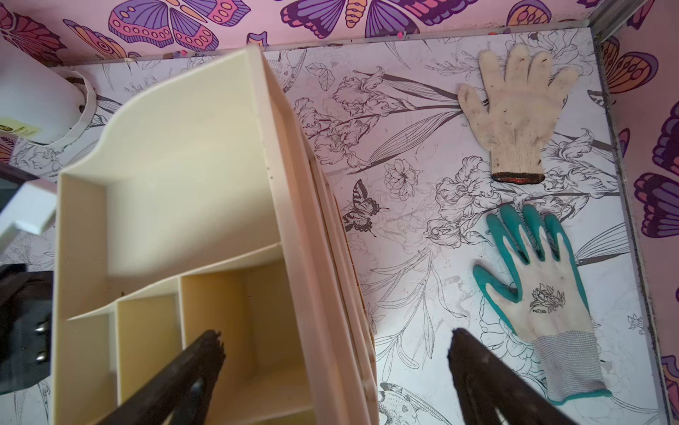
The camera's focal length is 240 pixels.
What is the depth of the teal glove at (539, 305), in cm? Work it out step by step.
Actual size ≈ 10.9 cm
Endpoints: (500, 317), (585, 292)
Size in the image = √((585 − 500)² + (317 − 292)²) = 89 px
Distance = focal length × actual size / size in the image = 240 × 10.9 / 89 = 29.4 cm
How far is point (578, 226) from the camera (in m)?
0.331
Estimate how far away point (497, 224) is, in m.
0.333
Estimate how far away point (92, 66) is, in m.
0.529
